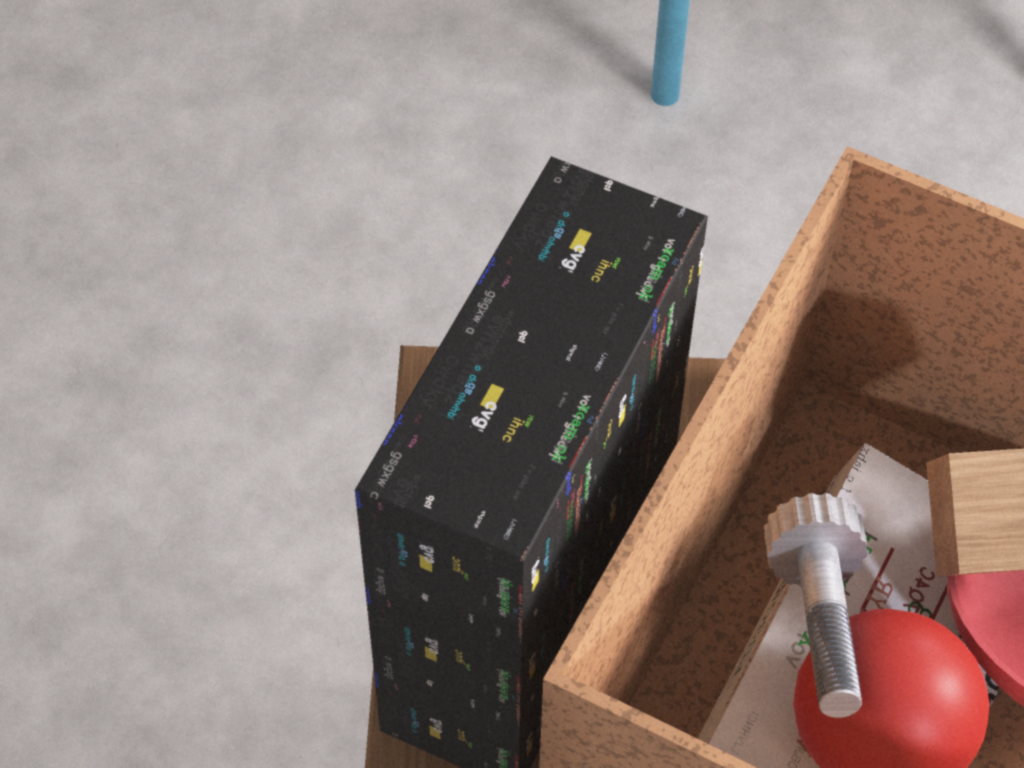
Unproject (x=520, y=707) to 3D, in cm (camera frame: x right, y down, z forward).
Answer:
(0.3, 12.3, 86.0)

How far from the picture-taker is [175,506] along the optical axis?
1938mm

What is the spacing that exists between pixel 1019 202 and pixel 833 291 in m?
1.202

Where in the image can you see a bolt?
[819, 564]

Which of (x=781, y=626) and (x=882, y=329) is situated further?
(x=882, y=329)

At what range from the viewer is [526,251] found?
0.824 metres

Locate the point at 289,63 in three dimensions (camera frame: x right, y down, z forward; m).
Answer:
(-0.215, -0.310, 2.197)

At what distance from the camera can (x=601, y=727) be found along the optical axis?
2.568ft

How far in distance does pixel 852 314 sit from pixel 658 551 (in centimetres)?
17.7

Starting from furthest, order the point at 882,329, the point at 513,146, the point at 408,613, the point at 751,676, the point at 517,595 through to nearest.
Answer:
the point at 513,146, the point at 882,329, the point at 751,676, the point at 408,613, the point at 517,595

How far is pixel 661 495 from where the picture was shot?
0.812 meters

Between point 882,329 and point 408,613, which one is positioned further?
point 882,329

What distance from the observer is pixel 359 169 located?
2.130 metres

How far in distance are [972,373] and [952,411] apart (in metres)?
0.034

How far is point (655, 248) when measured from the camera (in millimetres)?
825

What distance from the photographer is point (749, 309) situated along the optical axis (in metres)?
2.050

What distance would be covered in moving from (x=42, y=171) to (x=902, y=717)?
4.792ft

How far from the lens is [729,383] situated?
2.767 feet
